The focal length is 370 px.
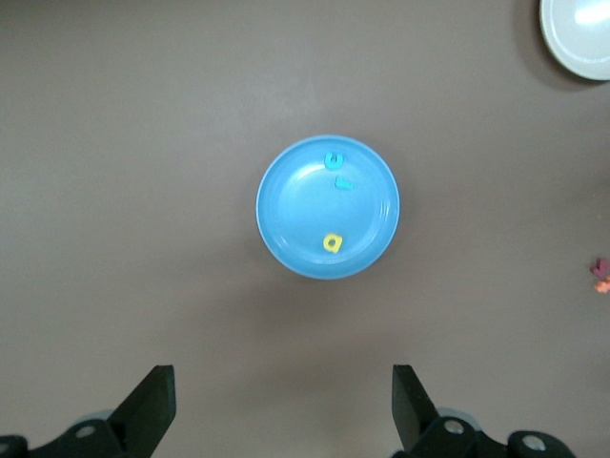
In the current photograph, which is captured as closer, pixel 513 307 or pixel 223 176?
pixel 223 176

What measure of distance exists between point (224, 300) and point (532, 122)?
20.26 inches

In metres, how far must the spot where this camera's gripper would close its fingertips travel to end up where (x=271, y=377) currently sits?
0.45

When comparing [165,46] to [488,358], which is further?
[488,358]

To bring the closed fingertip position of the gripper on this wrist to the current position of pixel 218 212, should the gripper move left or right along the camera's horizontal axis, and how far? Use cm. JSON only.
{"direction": "left", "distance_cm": 11.6}

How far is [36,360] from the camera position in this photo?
55.1 centimetres

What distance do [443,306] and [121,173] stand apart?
51.1 cm

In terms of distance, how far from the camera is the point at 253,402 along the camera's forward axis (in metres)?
0.59

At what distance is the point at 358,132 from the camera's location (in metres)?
0.51

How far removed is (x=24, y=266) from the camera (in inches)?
20.58

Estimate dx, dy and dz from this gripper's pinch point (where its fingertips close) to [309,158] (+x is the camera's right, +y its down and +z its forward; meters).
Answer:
(0.012, -0.165, 0.346)

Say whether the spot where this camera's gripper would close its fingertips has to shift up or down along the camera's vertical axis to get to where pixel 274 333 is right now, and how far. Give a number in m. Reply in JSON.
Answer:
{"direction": "down", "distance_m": 0.091}

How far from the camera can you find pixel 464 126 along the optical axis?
0.52 meters

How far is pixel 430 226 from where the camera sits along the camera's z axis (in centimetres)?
54.6

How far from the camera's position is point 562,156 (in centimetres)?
53.6

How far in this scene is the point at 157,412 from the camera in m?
0.13

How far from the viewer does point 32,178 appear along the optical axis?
1.640 ft

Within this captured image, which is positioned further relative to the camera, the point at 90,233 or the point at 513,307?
the point at 513,307

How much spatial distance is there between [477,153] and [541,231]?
0.527ft

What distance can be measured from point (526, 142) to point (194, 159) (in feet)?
1.55

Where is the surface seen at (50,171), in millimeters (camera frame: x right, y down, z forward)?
(-351, -84, 499)

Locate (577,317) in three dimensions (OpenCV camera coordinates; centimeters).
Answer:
(43.3, 13.5, 58.9)

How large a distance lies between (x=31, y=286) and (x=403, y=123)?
0.58 metres

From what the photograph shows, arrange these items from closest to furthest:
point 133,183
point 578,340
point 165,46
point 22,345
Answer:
point 165,46
point 133,183
point 22,345
point 578,340

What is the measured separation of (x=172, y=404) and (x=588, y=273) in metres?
0.65

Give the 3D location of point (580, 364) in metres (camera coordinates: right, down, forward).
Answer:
(0.452, 0.216, 0.606)

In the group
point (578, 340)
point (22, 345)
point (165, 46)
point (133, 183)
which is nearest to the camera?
point (165, 46)
